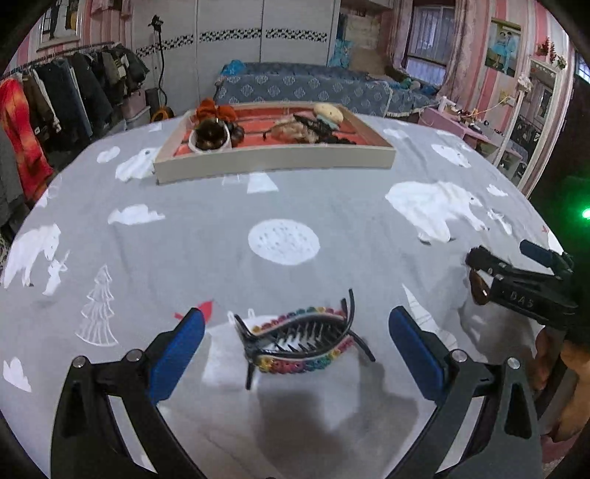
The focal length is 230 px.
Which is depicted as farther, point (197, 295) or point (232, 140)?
point (232, 140)

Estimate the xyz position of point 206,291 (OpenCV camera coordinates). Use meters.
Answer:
(-0.068, 0.038, 0.162)

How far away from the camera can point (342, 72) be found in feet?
8.521

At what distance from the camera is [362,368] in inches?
5.08

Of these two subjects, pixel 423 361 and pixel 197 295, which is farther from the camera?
pixel 197 295

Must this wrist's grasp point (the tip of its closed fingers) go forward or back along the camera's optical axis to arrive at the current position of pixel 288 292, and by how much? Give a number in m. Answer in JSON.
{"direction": "forward", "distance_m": 0.036}

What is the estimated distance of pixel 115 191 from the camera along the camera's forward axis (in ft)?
0.786

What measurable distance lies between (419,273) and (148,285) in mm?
238

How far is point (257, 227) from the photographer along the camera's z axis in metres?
0.211

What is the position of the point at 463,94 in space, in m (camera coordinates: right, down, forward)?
(1.817, -1.595, 1.543)

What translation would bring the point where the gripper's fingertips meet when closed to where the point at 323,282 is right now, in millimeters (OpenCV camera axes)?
(22, -3, 44)

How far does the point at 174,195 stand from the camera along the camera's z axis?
9.43 inches

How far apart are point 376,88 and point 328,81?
402 millimetres

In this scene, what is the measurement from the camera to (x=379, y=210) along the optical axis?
24.2cm

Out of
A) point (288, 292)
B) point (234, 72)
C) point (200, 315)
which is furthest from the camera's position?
point (234, 72)

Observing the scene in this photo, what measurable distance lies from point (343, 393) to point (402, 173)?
306 millimetres

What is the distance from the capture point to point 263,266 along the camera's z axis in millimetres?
181

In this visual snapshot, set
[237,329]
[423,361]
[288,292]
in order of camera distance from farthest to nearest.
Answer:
[288,292] → [237,329] → [423,361]

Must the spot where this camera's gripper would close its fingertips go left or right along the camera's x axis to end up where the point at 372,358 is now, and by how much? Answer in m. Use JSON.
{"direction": "right", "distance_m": 0.052}

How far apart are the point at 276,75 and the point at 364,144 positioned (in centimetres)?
131.2

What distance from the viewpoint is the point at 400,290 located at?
173mm

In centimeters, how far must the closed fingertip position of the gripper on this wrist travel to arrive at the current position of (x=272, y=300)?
3.6

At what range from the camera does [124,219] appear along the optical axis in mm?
206

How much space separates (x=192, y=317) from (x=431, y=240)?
233 mm

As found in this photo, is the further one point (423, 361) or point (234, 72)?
point (234, 72)

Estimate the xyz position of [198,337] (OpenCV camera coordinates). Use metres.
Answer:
(-0.048, 0.048, 0.099)

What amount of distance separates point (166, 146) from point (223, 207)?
162mm
